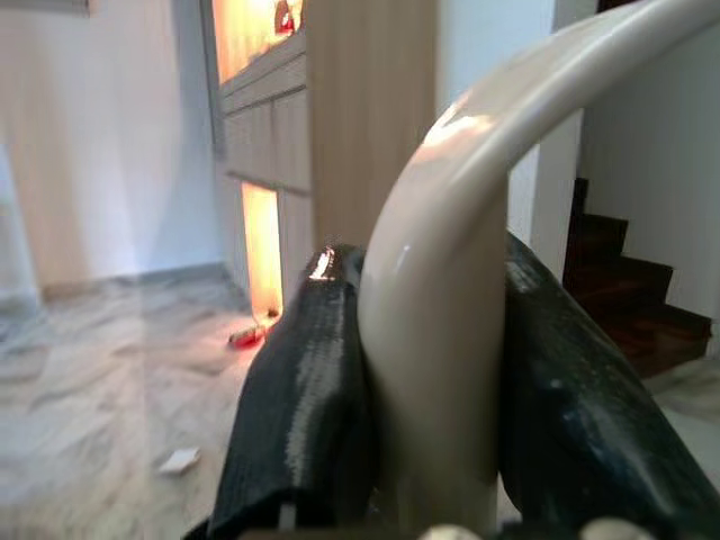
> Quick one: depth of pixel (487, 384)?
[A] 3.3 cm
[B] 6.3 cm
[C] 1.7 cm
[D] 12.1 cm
[B]
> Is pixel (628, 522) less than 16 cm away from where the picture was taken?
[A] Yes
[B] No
[A]
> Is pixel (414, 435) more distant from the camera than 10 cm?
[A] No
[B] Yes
[A]
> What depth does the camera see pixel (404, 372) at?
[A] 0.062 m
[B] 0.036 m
[A]
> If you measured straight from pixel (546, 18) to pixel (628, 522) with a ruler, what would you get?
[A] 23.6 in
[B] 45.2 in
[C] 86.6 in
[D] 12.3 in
[B]
